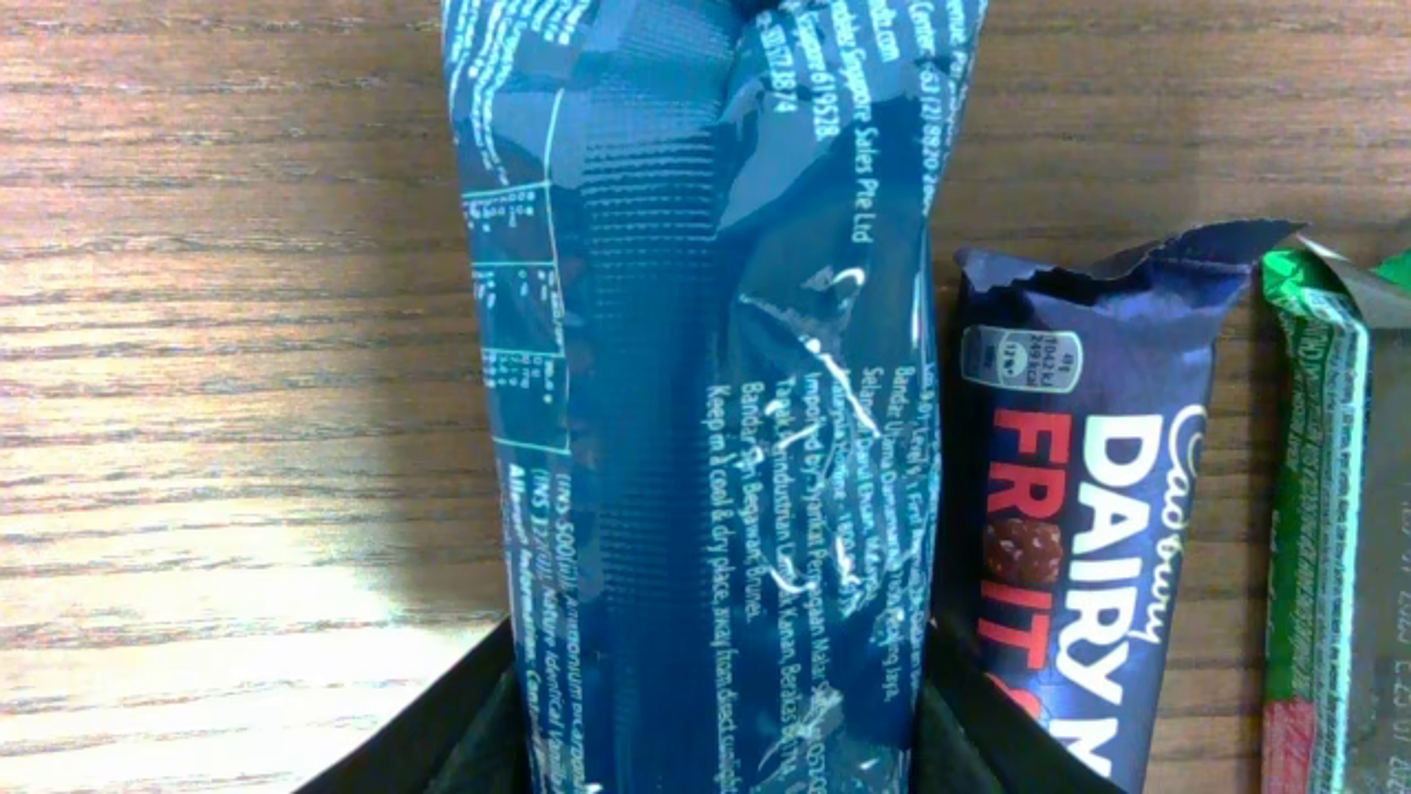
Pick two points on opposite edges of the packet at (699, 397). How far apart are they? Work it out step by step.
Real size ≈ 4.2 cm
Edges: (488, 397), (938, 397)
Apparent size = 938 − 488 = 450 px
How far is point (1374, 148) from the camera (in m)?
0.099
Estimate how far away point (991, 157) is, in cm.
9.5
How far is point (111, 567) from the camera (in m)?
0.097
